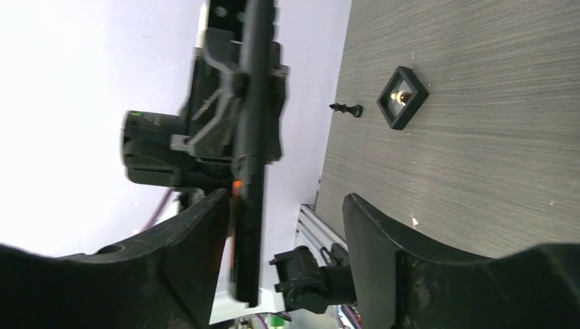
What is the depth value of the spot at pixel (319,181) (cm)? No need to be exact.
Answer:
72 cm.
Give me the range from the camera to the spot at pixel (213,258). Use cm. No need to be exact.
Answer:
12 cm.
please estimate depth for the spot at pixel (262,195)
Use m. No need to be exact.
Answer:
0.13 m.
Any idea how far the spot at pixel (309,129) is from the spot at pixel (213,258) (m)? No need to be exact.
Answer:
0.66 m.
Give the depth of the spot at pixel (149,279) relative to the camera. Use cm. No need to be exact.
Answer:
7 cm.
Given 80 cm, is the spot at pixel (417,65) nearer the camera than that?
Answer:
Yes.
